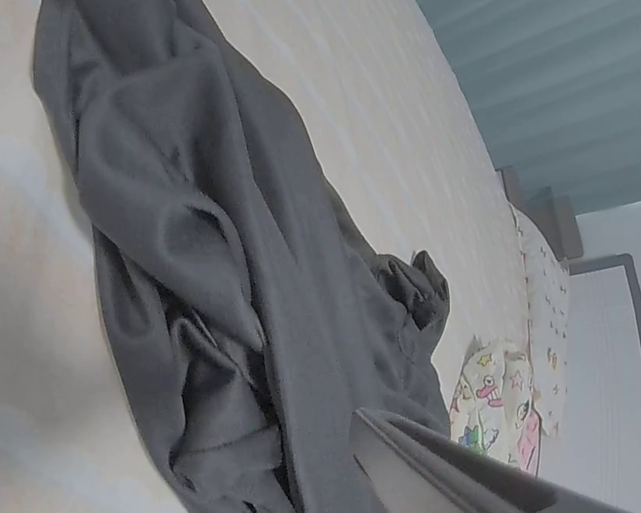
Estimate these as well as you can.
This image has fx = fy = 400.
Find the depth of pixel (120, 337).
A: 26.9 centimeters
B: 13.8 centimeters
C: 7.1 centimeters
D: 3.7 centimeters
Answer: B: 13.8 centimeters
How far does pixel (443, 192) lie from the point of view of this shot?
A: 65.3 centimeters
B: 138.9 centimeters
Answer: A: 65.3 centimeters
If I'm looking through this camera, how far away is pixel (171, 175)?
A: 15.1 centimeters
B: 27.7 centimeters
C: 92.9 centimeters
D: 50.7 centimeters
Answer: A: 15.1 centimeters
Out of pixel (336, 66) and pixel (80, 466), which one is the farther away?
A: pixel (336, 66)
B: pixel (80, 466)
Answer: A: pixel (336, 66)
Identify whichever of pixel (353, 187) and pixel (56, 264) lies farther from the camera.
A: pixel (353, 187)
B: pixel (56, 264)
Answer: A: pixel (353, 187)
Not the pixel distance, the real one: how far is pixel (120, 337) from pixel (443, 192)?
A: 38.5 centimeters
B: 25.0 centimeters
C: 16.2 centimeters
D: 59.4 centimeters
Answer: D: 59.4 centimeters
